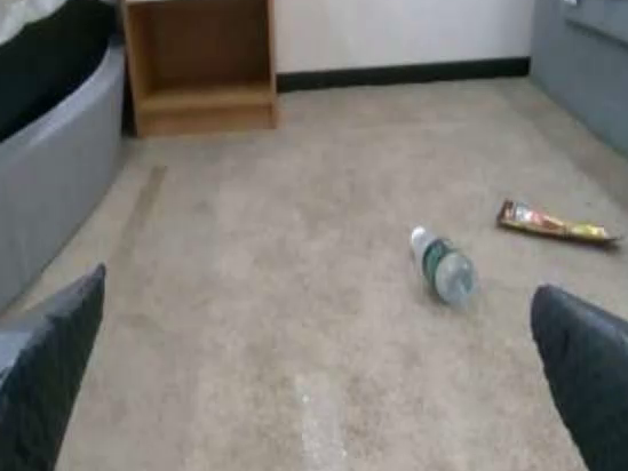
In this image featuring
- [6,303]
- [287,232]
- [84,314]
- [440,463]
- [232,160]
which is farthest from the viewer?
[232,160]

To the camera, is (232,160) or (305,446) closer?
(305,446)

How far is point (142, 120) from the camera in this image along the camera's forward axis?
5.041 feet

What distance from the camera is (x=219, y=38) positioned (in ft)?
5.670

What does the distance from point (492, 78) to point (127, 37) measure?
45.28 inches

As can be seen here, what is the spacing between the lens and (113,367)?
2.506 feet

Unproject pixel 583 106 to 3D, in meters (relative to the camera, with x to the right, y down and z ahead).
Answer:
(0.687, -0.242, 1.498)

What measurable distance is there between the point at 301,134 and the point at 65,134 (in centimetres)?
65.9

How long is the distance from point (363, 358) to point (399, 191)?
1.645 ft

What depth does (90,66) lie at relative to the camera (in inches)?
51.38

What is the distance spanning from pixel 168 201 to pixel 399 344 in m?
0.623

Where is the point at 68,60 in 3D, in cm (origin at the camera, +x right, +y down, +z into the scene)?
(-52.6, -28.1, 118.3)

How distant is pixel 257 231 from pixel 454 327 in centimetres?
41.8

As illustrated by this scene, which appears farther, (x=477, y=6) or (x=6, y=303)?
(x=477, y=6)

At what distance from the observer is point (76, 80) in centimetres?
120.7

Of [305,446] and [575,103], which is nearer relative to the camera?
[305,446]

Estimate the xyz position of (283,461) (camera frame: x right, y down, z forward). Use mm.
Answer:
(-36, 196, 629)

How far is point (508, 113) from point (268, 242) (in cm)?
87.0

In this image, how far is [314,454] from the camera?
63.9 centimetres

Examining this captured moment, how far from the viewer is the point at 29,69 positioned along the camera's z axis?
994mm

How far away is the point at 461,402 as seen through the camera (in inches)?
27.75

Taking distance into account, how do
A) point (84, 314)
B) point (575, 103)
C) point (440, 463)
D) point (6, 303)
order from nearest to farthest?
point (84, 314) < point (440, 463) < point (6, 303) < point (575, 103)

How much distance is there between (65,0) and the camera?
1158 millimetres
